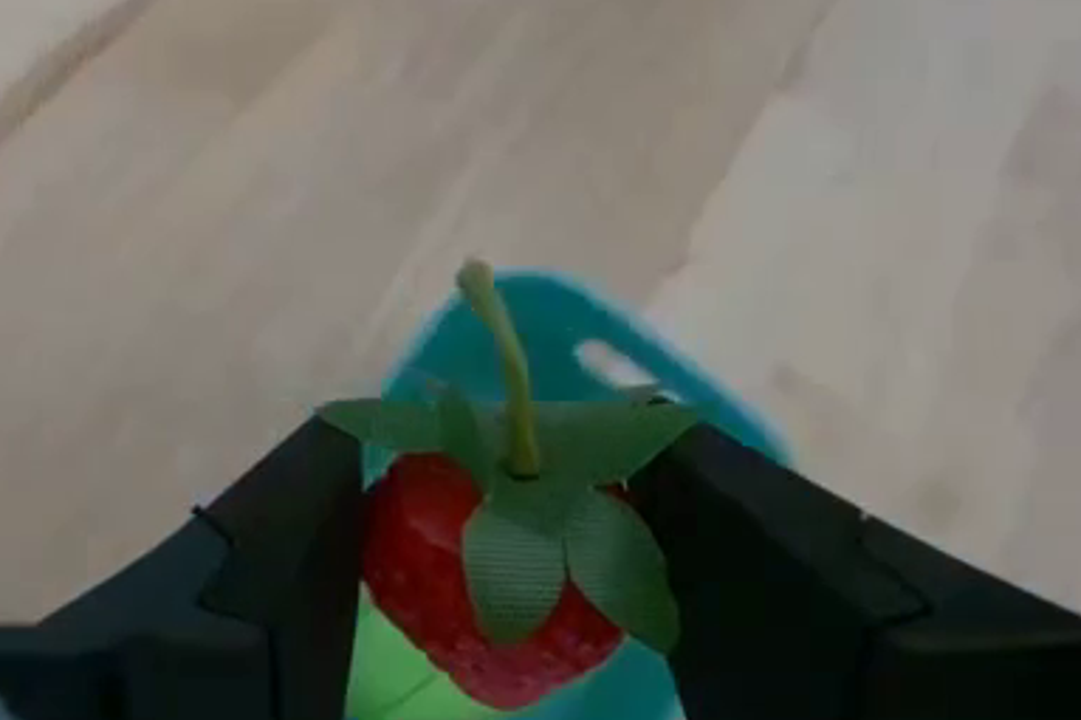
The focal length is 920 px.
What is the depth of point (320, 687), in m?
0.07
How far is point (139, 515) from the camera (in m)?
0.24
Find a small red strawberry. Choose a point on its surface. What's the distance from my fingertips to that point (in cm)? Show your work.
Where the fingertips would meet: at (498, 438), depth ≈ 10.9 cm
Small red strawberry: at (512, 554), depth ≈ 8.6 cm
Ahead = object depth - fingertip depth = 8.6 - 10.9 = -2.3 cm
Right of the fingertips ≈ -0.1 cm
Down from the fingertips ≈ 0.7 cm
Total distance = sqrt(ahead^2 + right^2 + down^2) = sqrt((-2.3)^2 + (-0.1)^2 + 0.7^2) = 2.4 cm
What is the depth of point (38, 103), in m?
0.27
